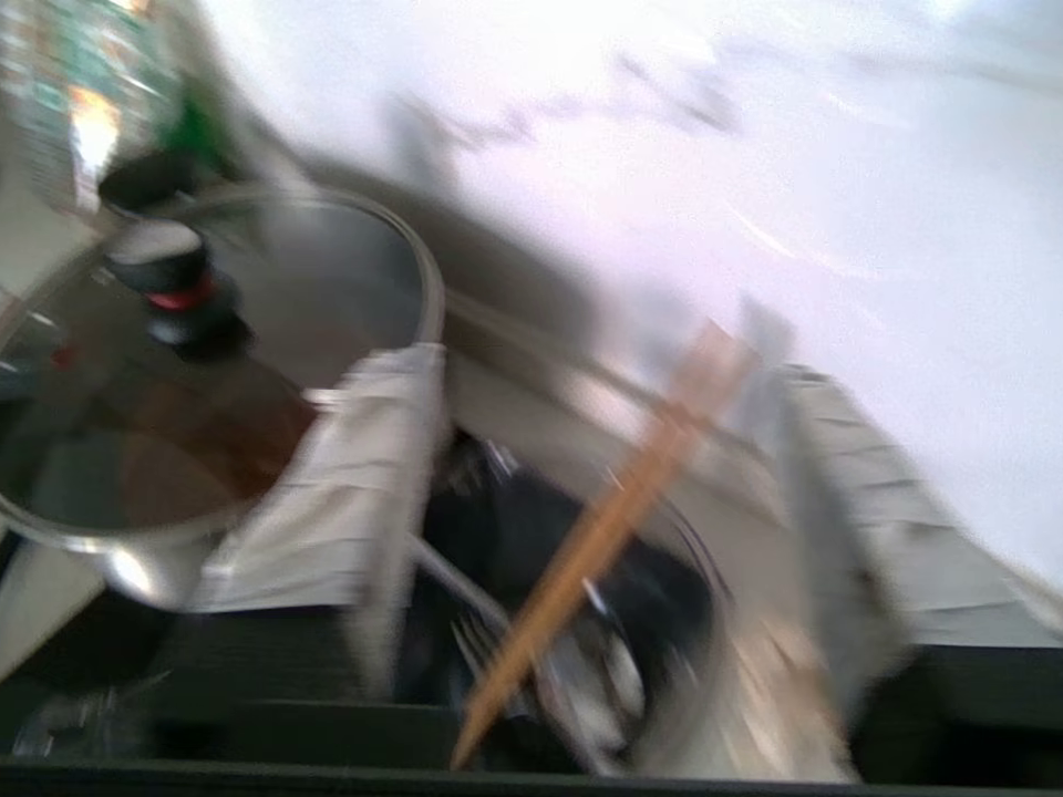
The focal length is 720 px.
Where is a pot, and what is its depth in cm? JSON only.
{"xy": [132, 427], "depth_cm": 38.0}
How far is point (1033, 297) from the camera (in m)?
0.270
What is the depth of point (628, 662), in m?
0.375
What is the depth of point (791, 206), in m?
0.312
